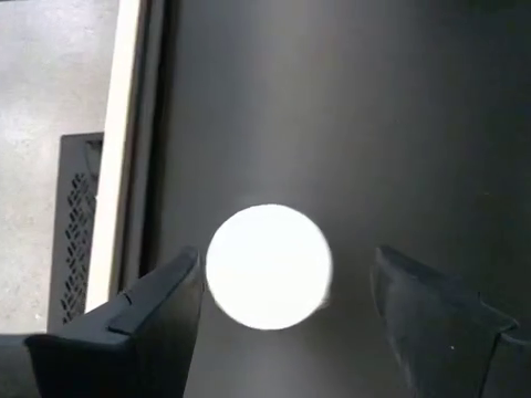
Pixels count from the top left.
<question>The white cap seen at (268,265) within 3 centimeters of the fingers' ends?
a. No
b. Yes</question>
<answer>b</answer>
